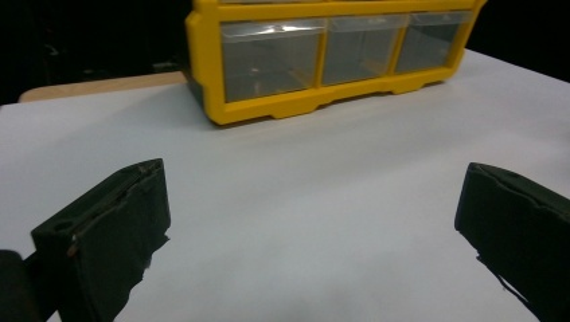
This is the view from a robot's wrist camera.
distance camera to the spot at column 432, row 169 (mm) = 286
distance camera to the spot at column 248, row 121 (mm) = 337
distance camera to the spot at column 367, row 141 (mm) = 319
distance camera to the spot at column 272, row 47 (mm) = 301
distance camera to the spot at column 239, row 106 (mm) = 313
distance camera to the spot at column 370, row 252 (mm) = 207
